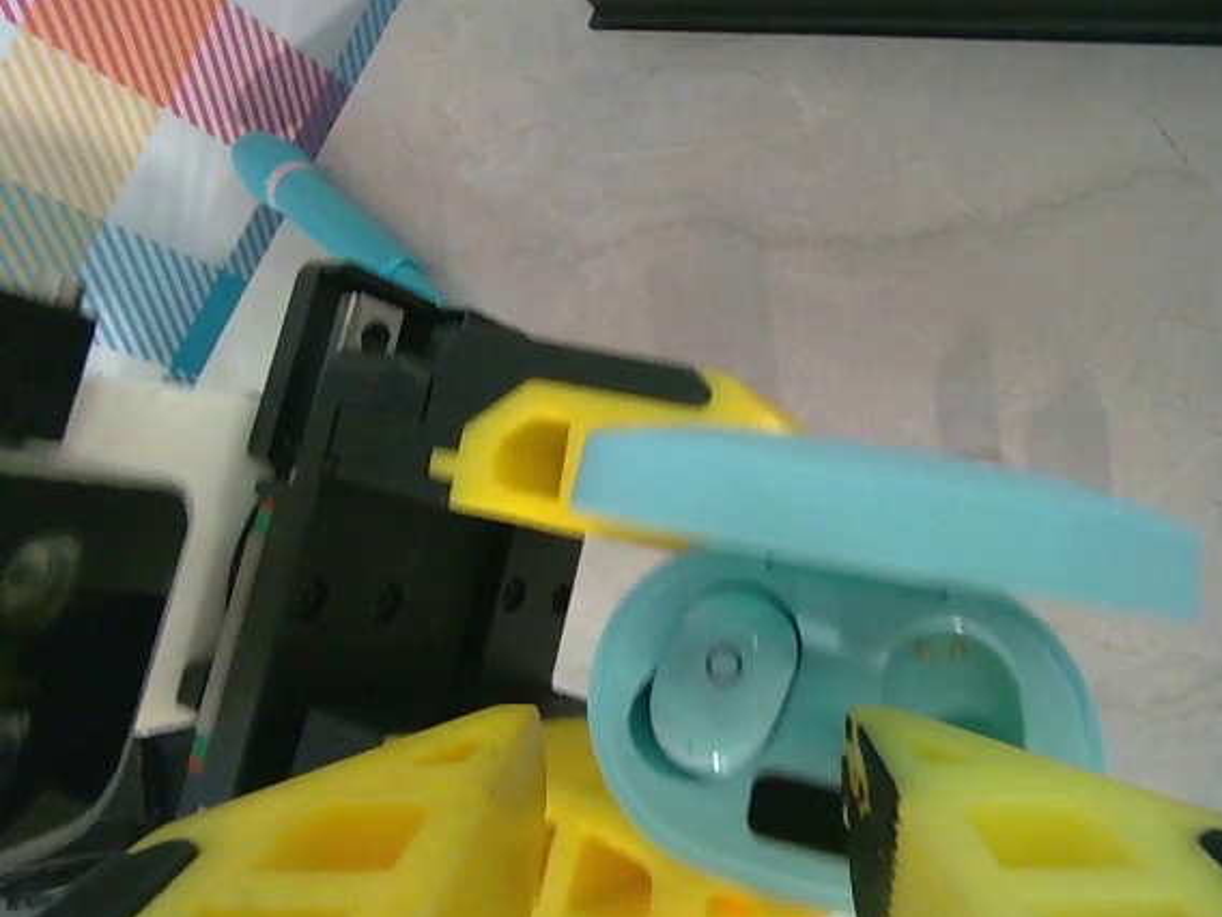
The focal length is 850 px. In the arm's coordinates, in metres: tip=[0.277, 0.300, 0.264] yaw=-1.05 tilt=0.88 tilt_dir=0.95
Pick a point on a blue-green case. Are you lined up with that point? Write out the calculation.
Blue-green case: pixel (863, 631)
Going straight down, the gripper lands at: (710, 748)
Offset right in the picture ≈ 0.018 m
Offset up in the picture ≈ 0.013 m
Picture right, in the arm's axes = (cos(yaw), sin(yaw)) = (cos(-1.05), sin(-1.05)) = (0.498, -0.867)
Picture up, in the arm's axes = (-sin(yaw), cos(yaw)) = (0.867, 0.498)
Move = offset right × picture right + offset up × picture up = 0.018 × (0.498, -0.867) + 0.013 × (0.867, 0.498) = (0.020, -0.009) m
Target = tip + move = (0.277, 0.300) + (0.020, -0.009) = (0.297, 0.291) m
Length of the move = √(0.020² + (-0.009)²) = 0.022 m
Lined up (within 0.02 m)? 0.022 ≥ 0.02, so no
